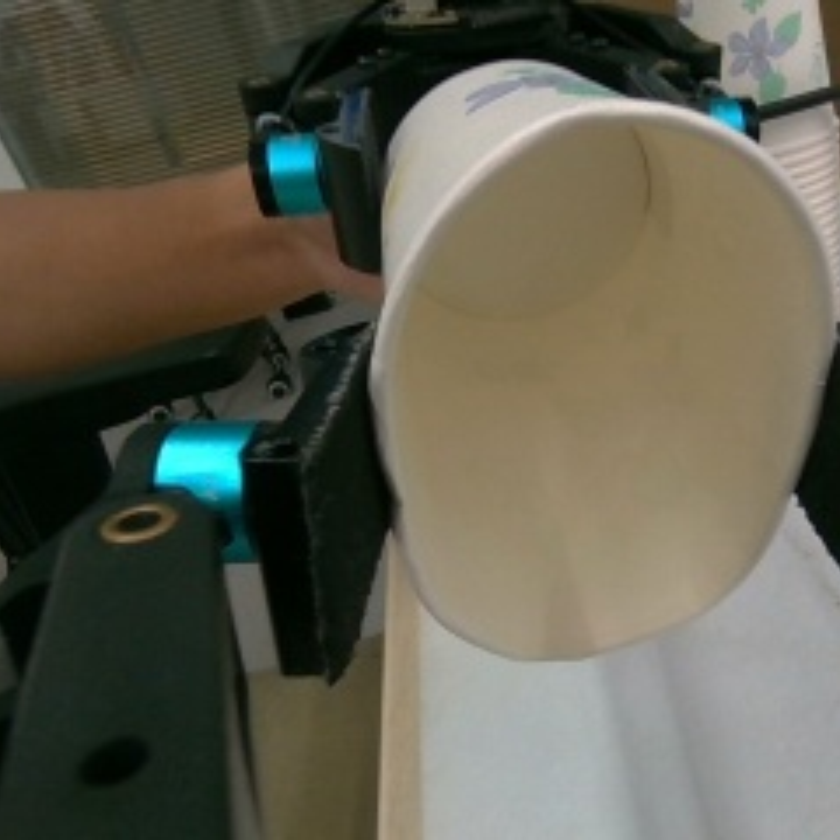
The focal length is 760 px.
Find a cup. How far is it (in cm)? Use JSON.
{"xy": [603, 334], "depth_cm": 15.7}
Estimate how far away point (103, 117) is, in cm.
238.1
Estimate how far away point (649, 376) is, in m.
0.143
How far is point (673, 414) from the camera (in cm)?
13.4
